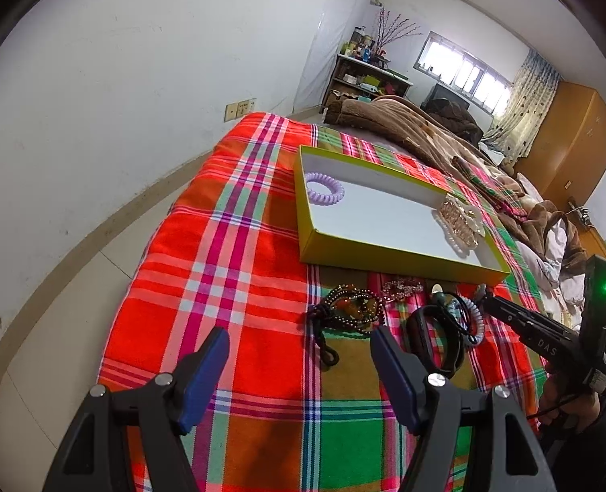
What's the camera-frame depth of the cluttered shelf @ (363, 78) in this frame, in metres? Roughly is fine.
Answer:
about 1.95 m
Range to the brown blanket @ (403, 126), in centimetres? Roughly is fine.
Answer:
about 58 cm
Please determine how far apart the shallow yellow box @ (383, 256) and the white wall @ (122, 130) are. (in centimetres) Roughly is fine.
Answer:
about 79 cm
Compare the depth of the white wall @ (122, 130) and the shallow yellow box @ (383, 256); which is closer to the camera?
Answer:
the shallow yellow box
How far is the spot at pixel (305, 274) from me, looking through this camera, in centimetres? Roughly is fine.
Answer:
about 18 cm
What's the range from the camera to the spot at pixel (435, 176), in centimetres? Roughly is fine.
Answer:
about 44 cm
